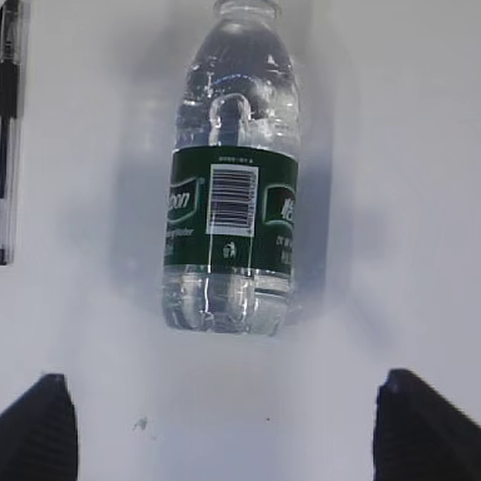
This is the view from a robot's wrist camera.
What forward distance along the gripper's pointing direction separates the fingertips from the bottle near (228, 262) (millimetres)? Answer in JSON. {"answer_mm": 140}
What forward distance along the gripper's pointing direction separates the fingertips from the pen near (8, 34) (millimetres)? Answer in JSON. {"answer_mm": 271}
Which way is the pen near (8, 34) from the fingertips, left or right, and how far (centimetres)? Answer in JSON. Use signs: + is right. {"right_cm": -11.4}
